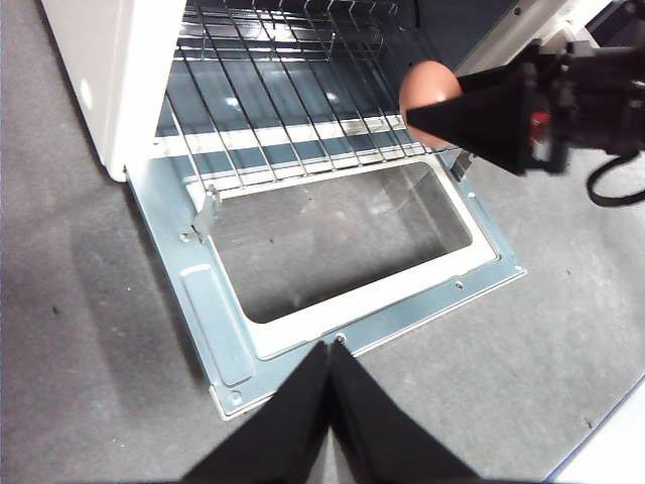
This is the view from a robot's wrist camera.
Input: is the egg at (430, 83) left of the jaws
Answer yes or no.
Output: No
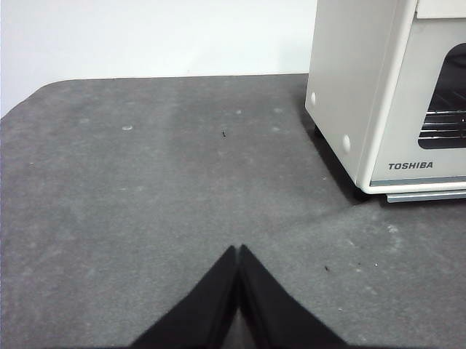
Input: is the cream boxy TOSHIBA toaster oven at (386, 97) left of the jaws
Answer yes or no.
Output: No
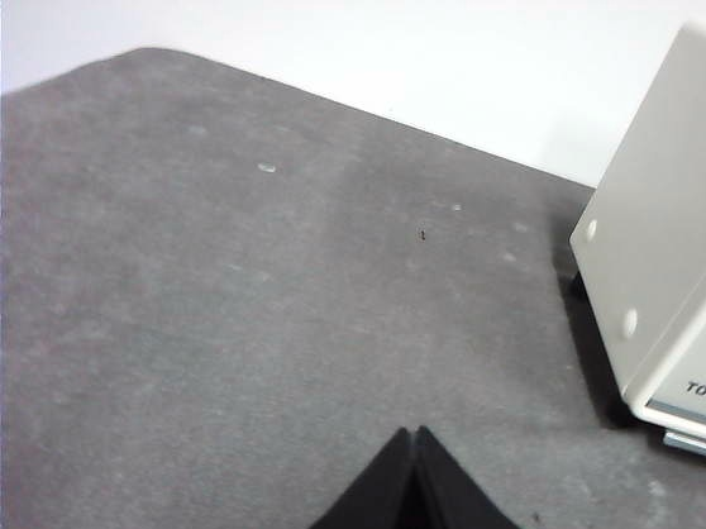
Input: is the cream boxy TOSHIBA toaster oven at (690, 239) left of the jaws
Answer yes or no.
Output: No
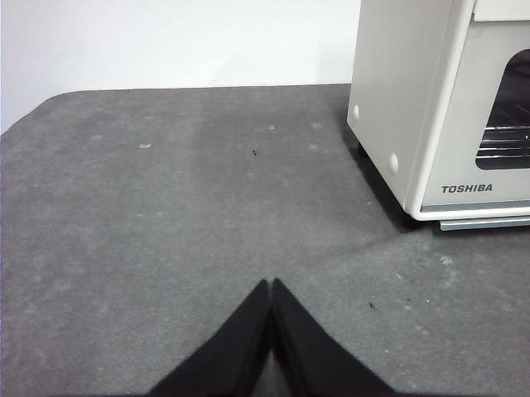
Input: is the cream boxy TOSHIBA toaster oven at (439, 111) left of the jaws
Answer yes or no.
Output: No
